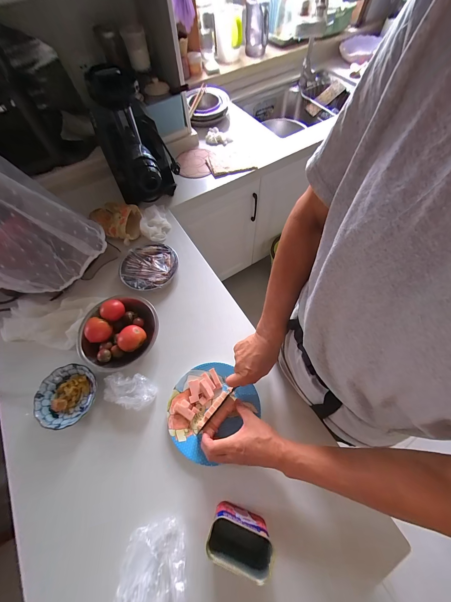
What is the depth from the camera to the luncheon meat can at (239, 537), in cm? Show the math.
Edge pixels: (210, 527), (272, 556)
Physical size across the view ≈ 10.8 cm
Size in pixels = sqrt((272 - 210)^2 + (556 - 527)^2) = 68 px
Focal length ≈ 230 px
Distance = focal length * physical size / size in pixels = 230 * 10.8 / 68 = 36.5 cm
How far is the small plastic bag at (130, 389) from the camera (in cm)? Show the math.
Edge pixels: (104, 392), (157, 392)
Physical size across the view ≈ 11.6 cm
Size in pixels = 157 - 104 = 53 px
Distance = focal length * physical size / size in pixels = 230 * 11.6 / 53 = 50.3 cm
